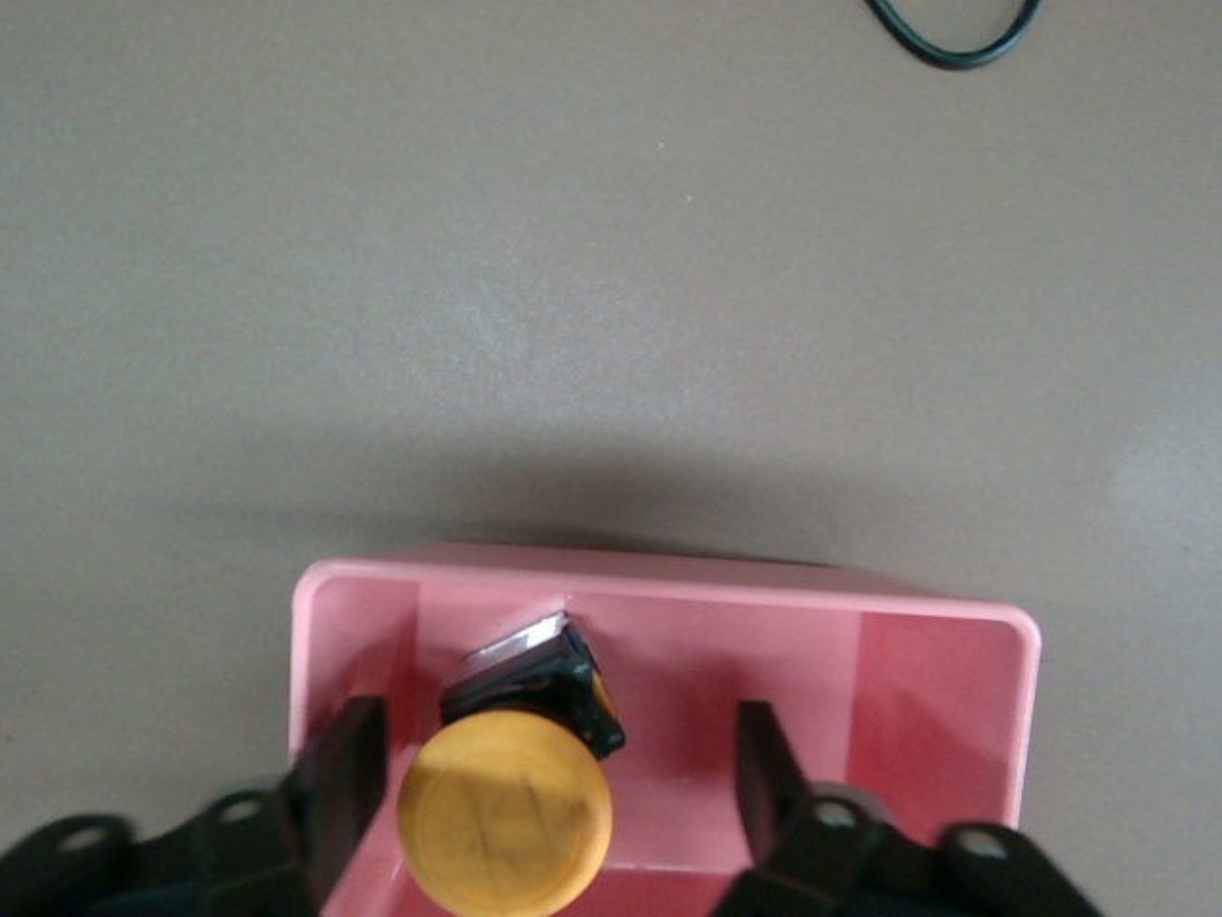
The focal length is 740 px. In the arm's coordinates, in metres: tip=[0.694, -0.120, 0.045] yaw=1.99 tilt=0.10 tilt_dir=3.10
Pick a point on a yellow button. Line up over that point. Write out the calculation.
Yellow button: at (506, 820)
Where the gripper would land: (567, 730)
Gap right in the picture ≈ -0.010 m
Gap up in the picture ≈ -0.003 m
Picture right, in the arm's axes = (cos(yaw), sin(yaw)) = (cos(1.99), sin(1.99)) = (-0.407, 0.913)
Picture up, in the arm's axes = (-sin(yaw), cos(yaw)) = (-0.913, -0.407)
Move = gap right × picture right + gap up × picture up = -0.010 × (-0.407, 0.913) + (-0.003) × (-0.913, -0.407) = (0.007, -0.008) m
Target = tip + move = (0.694, -0.120) + (0.007, -0.008) = (0.701, -0.128) m
Distance to move = √(0.007² + (-0.008)²) = 0.011 m
Lined up already (within 0.02 m)? 0.011 < 0.02, so yes
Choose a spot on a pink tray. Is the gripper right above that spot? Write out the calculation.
Pink tray: at (936, 669)
Where the gripper would land: (567, 730)
Gap right in the picture ≈ 0.090 m
Gap up in the picture ≈ 0.007 m
Picture right, in the arm's axes = (cos(yaw), sin(yaw)) = (cos(1.99), sin(1.99)) = (-0.407, 0.913)
Picture up, in the arm's axes = (-sin(yaw), cos(yaw)) = (-0.913, -0.407)
Move = gap right × picture right + gap up × picture up = 0.090 × (-0.407, 0.913) + 0.007 × (-0.913, -0.407) = (-0.043, 0.079) m
Target = tip + move = (0.694, -0.120) + (-0.043, 0.079) = (0.651, -0.041) m
Distance to move = √((-0.043)² + 0.079²) = 0.090 m
Lined up (within 0.02 m)? 0.090 ≥ 0.02, so no
